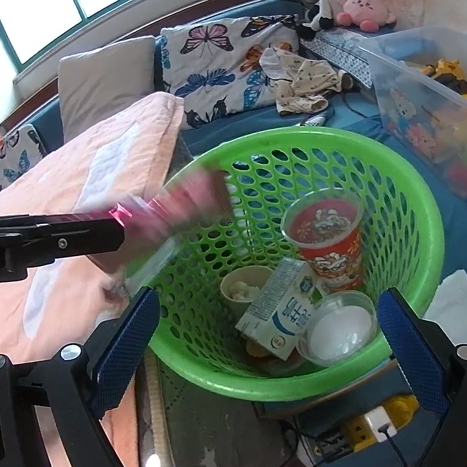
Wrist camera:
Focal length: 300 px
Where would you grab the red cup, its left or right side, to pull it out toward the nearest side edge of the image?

Right.

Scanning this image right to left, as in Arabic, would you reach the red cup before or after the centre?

Before.

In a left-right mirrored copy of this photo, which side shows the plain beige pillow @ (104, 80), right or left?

Right.

